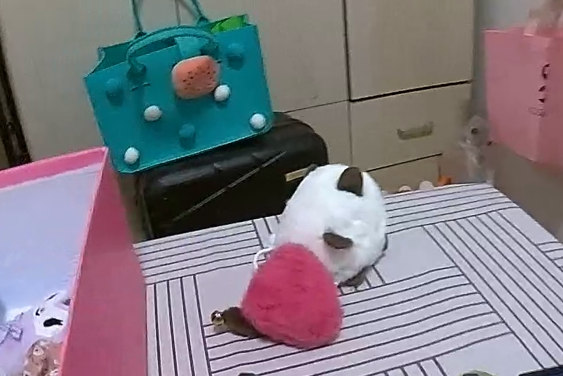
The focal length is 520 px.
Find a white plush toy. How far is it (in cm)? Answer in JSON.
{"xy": [334, 214], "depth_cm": 32.9}
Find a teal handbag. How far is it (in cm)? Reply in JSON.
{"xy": [171, 94], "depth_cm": 79.6}
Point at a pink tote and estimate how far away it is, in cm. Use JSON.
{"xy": [544, 68], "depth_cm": 91.9}
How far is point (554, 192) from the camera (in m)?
1.093
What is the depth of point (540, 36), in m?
0.911
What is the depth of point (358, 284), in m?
0.362
